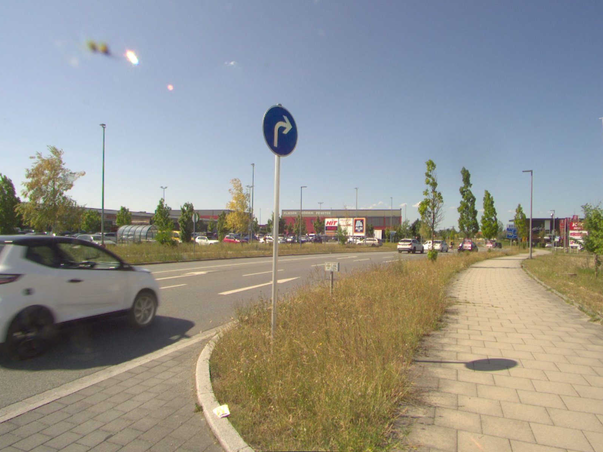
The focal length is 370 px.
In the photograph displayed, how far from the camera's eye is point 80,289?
16.8 feet

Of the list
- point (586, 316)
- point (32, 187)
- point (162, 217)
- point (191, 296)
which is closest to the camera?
point (586, 316)

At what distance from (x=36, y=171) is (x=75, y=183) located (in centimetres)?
215

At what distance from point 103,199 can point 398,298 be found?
30.7 m

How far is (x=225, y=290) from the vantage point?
10197mm

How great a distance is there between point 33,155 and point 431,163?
942 inches

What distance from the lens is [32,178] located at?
21142mm

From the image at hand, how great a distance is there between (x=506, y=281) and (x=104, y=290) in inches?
496

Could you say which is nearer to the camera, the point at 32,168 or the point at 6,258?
the point at 6,258

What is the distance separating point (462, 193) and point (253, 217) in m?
19.5

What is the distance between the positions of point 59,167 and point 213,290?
1856 cm

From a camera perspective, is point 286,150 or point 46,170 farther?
point 46,170

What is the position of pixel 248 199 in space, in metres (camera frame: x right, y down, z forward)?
(-5.40, -2.58, 37.62)

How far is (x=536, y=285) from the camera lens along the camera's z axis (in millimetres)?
11706

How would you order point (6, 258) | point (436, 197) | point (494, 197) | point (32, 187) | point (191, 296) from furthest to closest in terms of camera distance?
point (494, 197) > point (32, 187) > point (436, 197) > point (191, 296) > point (6, 258)

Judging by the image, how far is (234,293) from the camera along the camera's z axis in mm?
9724

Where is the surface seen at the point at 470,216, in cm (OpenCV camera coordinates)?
(1385, -71, 3036)

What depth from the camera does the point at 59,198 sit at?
21.9m

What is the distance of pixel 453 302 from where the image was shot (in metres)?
7.44

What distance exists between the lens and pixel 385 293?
8.42m

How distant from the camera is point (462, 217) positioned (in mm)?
30731

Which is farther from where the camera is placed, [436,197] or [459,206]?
[459,206]

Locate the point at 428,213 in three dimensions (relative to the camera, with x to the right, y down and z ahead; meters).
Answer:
(7.03, -0.67, 20.46)
